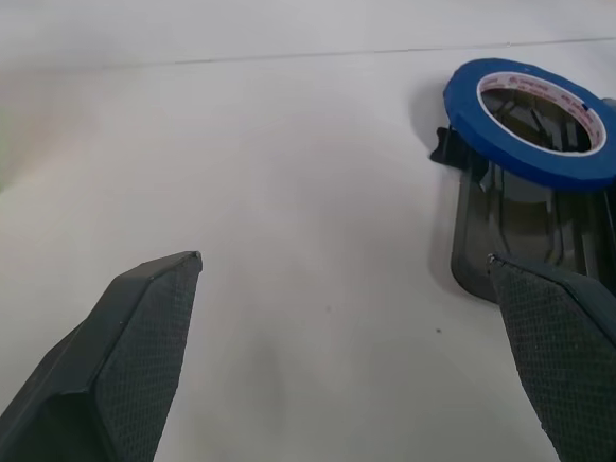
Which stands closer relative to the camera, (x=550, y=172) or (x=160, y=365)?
(x=160, y=365)

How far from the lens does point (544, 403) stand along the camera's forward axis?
77mm

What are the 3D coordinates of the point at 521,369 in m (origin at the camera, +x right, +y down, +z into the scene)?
(0.044, 0.029, 0.086)

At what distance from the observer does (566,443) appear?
0.231ft

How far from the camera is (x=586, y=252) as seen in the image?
216 mm

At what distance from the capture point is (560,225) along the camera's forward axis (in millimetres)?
227

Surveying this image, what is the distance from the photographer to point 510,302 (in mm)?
91

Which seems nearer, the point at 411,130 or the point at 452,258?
the point at 452,258

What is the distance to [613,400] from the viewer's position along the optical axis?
0.061 m

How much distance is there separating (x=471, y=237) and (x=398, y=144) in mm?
75

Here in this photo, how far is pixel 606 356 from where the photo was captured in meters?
0.062

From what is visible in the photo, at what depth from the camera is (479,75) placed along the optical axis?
0.271 meters

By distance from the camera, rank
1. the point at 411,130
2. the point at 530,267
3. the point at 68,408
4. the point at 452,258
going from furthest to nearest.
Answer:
1. the point at 411,130
2. the point at 452,258
3. the point at 530,267
4. the point at 68,408

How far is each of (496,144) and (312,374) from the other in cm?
16.3

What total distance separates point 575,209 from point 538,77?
0.101 metres

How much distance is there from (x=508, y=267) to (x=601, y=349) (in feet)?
0.101

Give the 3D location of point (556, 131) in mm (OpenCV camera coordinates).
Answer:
(166, -67, 279)

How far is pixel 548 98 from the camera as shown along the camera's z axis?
0.282 m

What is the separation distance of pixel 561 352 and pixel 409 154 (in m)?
0.189

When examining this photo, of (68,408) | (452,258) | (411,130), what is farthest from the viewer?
(411,130)

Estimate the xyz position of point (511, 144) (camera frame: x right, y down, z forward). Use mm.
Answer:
(113, -48, 233)

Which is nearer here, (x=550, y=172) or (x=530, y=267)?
(x=530, y=267)

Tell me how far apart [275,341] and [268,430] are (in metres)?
0.033
